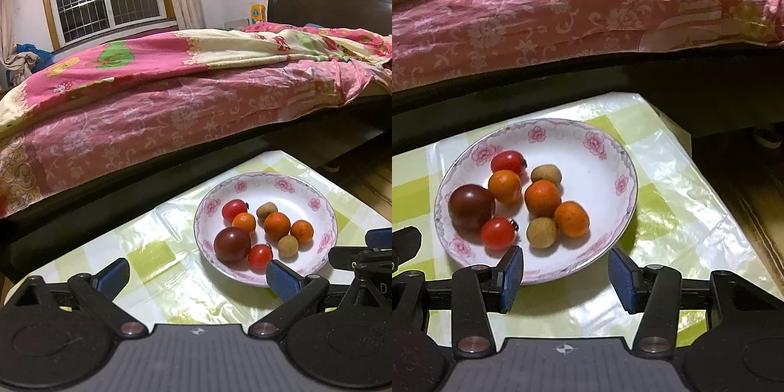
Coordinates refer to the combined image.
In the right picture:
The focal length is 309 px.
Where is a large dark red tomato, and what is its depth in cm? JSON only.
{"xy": [472, 207], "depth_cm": 24.9}
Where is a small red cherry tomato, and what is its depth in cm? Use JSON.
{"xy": [498, 234], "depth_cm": 24.4}
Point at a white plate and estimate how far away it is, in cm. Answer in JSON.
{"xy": [598, 157], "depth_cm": 30.0}
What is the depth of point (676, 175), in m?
0.289
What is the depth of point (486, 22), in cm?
30.9
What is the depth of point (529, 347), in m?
0.056
